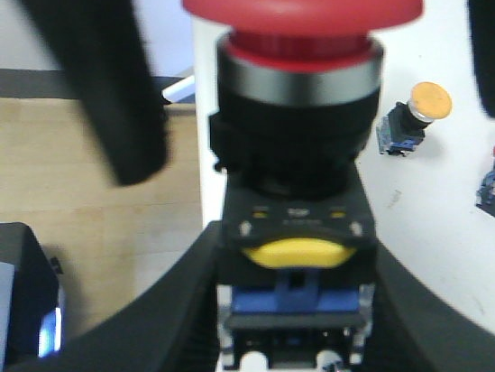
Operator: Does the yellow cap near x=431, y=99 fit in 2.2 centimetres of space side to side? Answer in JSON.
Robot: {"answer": false}
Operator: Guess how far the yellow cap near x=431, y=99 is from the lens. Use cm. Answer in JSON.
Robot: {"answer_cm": 38.6}
